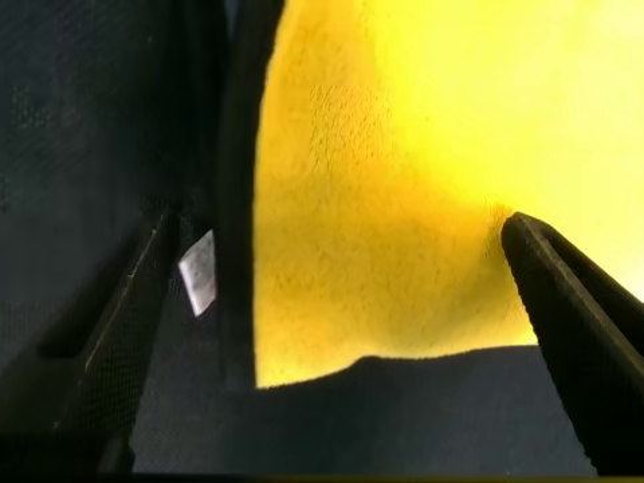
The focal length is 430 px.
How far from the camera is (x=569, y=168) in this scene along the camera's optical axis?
136mm

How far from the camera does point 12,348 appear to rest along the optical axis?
12.8cm

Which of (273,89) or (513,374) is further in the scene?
(513,374)

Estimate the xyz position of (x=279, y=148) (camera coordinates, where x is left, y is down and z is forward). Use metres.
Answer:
(0.011, -0.024, 0.112)

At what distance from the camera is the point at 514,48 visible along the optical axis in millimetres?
118

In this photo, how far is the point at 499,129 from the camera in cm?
12.4

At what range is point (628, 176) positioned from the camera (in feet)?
0.478

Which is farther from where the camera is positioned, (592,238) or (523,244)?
(592,238)

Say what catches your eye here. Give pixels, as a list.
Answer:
- yellow towel [444, 160]

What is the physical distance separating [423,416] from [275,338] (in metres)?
0.135

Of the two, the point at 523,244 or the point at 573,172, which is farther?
the point at 573,172

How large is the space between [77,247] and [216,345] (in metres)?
0.060

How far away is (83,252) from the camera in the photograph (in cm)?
12.2

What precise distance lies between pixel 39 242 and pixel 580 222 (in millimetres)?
165

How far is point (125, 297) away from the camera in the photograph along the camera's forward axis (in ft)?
0.284

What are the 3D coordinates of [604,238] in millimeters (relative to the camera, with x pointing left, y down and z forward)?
(-96, -1, 151)

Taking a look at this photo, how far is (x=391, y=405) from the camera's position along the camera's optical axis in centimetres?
21.1
